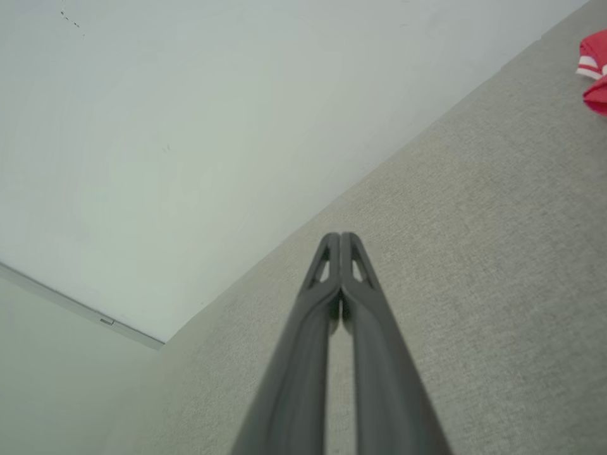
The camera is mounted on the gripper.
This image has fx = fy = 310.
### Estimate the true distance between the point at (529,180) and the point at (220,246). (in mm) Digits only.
735

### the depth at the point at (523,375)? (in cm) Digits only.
14.3

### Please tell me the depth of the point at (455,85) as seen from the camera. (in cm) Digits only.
53.9

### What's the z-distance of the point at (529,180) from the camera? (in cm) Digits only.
20.7

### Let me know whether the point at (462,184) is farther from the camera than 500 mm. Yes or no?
no

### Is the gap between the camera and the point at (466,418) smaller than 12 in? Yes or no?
yes

